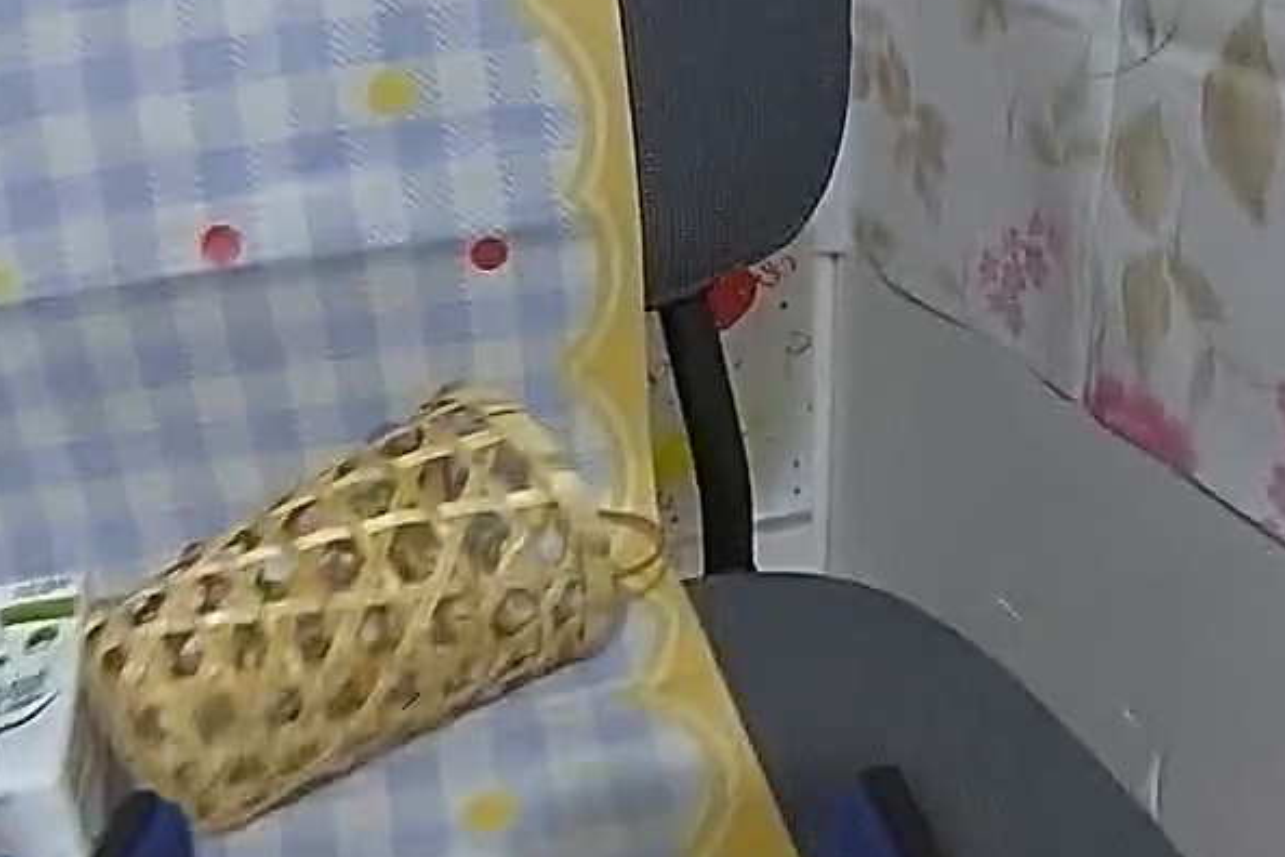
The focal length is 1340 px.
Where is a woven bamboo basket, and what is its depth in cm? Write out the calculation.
Location: (453, 559)
Edges: (122, 763), (582, 482)
Span in pixels = √((582 - 122)² + (763 - 482)²) = 539 px
Physical span ≈ 14.0 cm
Distance from the camera = focal length × physical span / span in pixels = 1340 × 14.0 / 539 = 34.8 cm
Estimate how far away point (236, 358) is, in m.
0.417
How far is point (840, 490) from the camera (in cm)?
83.0
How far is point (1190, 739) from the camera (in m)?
0.565
